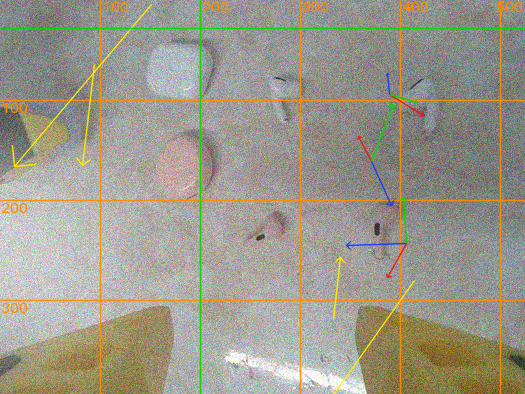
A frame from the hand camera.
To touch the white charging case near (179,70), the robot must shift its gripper 7cm to the left, 5cm up and 21cm forward.
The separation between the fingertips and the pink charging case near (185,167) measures 17cm.
